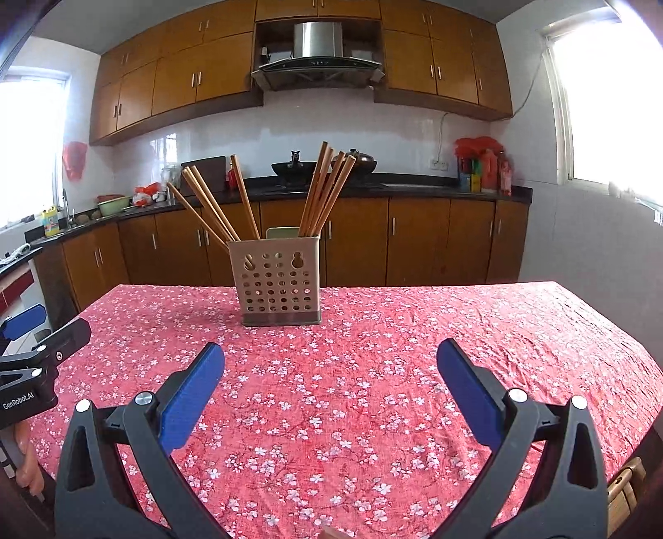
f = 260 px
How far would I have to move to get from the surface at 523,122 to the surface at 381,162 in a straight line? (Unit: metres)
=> It's about 1.28 metres.
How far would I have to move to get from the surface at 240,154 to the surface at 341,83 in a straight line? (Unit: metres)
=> It's about 0.97 metres.
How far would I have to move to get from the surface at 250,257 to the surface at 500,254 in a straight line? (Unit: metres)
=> It's about 1.84 metres.
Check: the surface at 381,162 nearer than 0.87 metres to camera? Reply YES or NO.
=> NO
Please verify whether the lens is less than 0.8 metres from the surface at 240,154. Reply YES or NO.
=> NO
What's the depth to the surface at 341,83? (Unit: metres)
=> Approximately 1.56 metres.
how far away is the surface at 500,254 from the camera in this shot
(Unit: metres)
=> The camera is 1.59 metres from the surface at 500,254.
